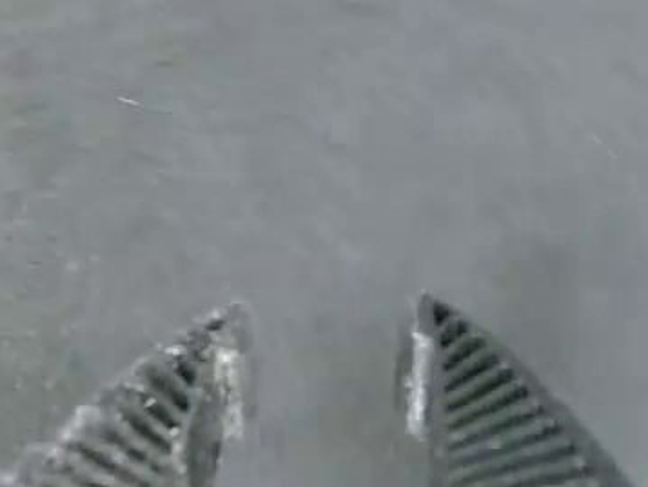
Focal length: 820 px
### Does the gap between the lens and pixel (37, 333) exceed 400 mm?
Nope.

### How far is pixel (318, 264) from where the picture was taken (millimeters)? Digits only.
233

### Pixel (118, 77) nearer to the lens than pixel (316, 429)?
Yep.

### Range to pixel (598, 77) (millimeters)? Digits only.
231

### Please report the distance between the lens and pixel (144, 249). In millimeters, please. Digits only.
222

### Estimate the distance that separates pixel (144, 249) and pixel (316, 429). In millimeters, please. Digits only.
78

